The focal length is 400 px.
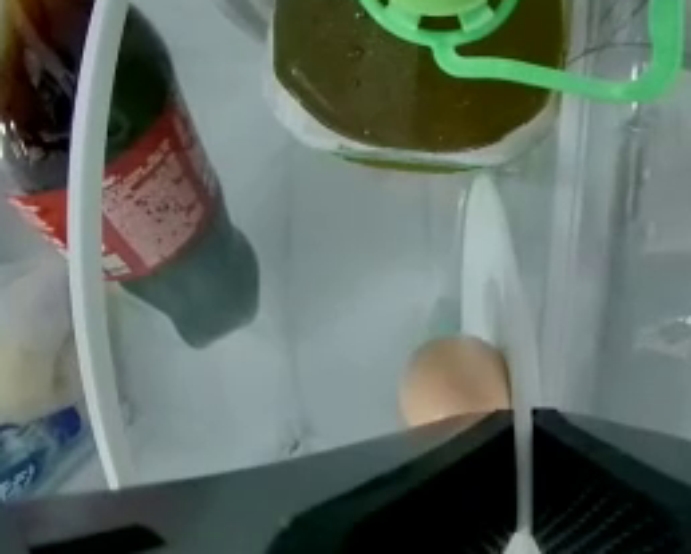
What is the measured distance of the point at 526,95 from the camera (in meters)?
0.098

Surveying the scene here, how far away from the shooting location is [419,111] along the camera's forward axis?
10.5 cm

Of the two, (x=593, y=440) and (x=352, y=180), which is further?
(x=352, y=180)

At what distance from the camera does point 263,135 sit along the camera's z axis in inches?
15.94

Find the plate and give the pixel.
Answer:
[486, 268]

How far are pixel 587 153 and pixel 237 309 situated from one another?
289 millimetres

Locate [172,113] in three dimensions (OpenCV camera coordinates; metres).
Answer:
(-0.087, -0.074, 0.198)

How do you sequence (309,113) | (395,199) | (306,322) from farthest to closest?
(306,322) > (395,199) > (309,113)

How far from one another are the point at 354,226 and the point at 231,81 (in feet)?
0.607

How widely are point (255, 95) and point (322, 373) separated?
285mm

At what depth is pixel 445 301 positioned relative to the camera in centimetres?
39.3

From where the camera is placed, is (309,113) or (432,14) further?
(309,113)

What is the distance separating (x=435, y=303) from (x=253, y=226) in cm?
19.7

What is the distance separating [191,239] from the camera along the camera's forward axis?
9.78 inches

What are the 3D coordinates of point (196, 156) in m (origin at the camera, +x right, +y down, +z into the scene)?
(-0.084, -0.063, 0.230)

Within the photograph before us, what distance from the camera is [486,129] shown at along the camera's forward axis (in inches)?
4.21

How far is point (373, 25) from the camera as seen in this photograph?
0.091 metres

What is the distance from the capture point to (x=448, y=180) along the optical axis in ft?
1.195
